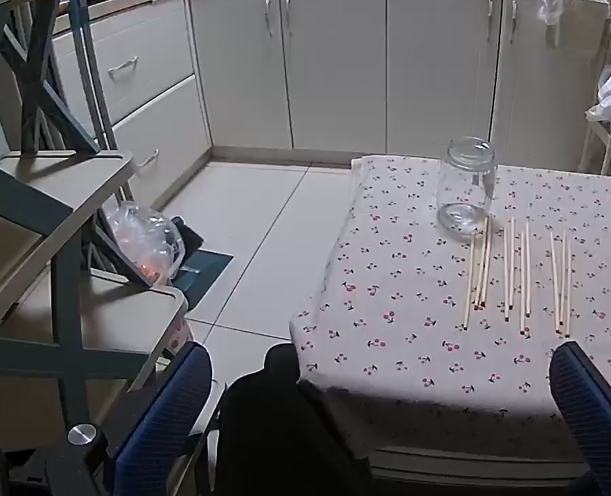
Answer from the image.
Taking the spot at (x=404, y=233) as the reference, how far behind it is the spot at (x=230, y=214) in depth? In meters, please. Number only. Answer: 0.88
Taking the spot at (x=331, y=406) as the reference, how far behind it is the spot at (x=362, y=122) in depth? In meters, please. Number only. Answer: 1.07
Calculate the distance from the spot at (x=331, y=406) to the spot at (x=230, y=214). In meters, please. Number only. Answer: 1.13
